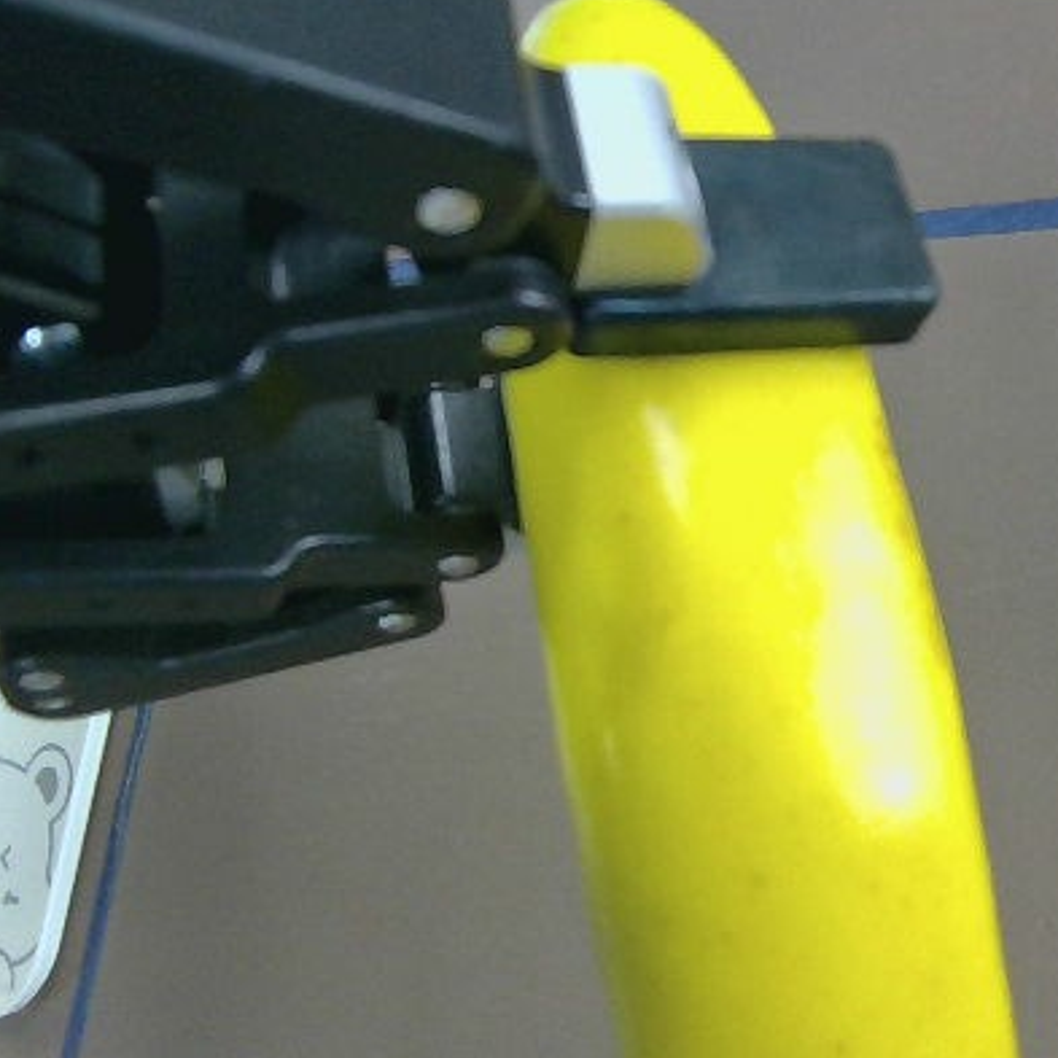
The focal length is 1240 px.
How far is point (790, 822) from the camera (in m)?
0.111
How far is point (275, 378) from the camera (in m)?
0.107
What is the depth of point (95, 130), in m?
0.086
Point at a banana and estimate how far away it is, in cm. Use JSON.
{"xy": [741, 628], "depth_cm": 11.4}
